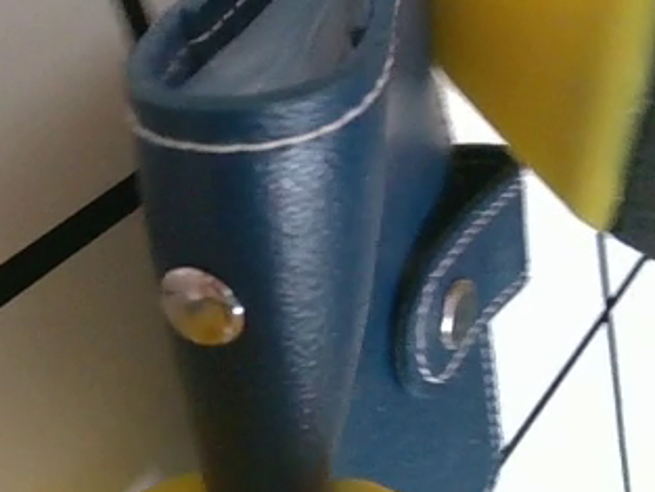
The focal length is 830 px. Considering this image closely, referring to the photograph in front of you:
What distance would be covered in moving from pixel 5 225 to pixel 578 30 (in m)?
0.066

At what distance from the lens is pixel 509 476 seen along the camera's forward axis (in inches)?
7.18

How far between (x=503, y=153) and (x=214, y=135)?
0.255 feet

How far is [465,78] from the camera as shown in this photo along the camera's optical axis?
113 mm

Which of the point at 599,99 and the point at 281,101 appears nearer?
the point at 281,101

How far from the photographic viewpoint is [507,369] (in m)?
0.172

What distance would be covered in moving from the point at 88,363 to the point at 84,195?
0.063 ft

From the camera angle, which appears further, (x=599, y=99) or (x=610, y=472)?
(x=610, y=472)

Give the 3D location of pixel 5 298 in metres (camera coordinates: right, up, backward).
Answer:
(-0.033, -0.005, -0.082)

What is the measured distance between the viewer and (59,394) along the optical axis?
90 mm

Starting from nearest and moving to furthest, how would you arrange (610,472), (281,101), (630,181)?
(281,101) < (630,181) < (610,472)

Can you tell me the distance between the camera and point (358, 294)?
6.3 centimetres

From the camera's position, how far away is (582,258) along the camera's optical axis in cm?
19.2

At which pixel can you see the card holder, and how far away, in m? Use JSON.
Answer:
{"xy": [266, 191], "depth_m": 0.054}

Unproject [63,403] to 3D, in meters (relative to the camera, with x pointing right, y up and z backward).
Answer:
(-0.029, -0.017, -0.090)

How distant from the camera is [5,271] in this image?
0.082m

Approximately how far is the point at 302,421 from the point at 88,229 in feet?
0.122

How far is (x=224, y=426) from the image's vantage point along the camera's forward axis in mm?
64
